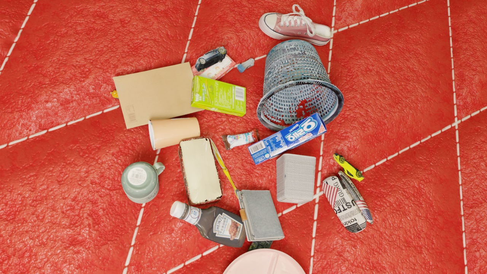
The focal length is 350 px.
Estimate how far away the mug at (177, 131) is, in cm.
91.1
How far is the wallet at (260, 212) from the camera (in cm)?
87.0
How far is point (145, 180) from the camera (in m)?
0.80
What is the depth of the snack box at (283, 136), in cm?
91.7
